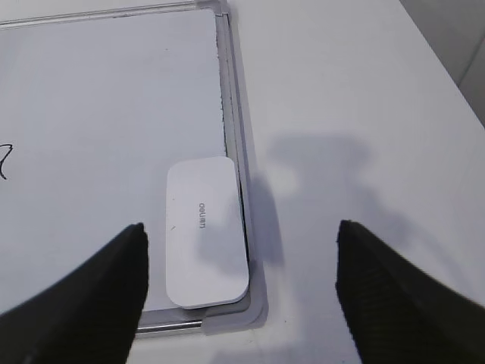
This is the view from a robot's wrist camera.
The estimated depth of the blackboard at <113, 90> from the camera is 18 inches.
The estimated depth of the eraser at <206, 232> from the camera is 12 inches.
The off-center distance of the eraser at <206, 232> from the gripper centerline is 1 inch left.
